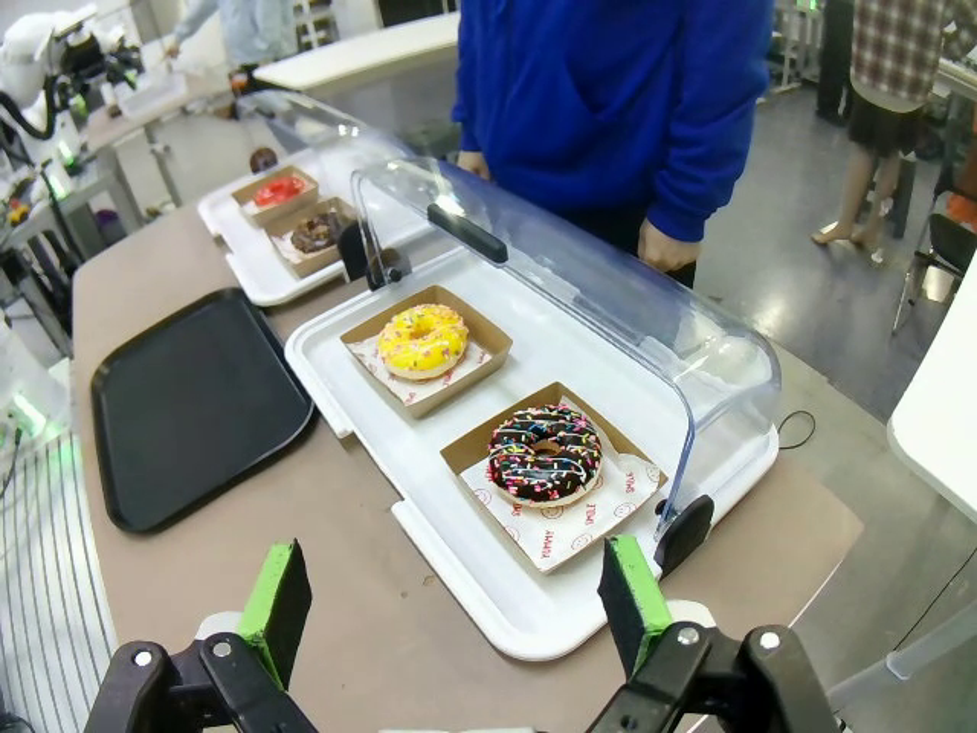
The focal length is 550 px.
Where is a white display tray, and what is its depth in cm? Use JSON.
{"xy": [535, 614], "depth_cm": 38.4}
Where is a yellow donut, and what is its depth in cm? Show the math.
Location: (425, 339)
Endpoints: (383, 362), (462, 322)
Apparent span = √((462 − 383)² + (362 − 322)²) = 89 px
Physical span ≈ 9.0 cm
Distance from the camera = focal length × physical span ÷ apparent span = 550 × 9.0 ÷ 89 = 55.6 cm
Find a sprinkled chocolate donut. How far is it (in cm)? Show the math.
Location: (544, 451)
Endpoints: (490, 454), (600, 454)
Apparent span = 600 − 490 = 110 px
Physical span ≈ 8.9 cm
Distance from the camera = focal length × physical span ÷ apparent span = 550 × 8.9 ÷ 110 = 44.5 cm
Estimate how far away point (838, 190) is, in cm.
232.4
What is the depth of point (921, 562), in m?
1.05
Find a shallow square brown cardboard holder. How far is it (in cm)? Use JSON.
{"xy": [486, 335], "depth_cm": 56.3}
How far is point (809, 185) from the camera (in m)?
2.37
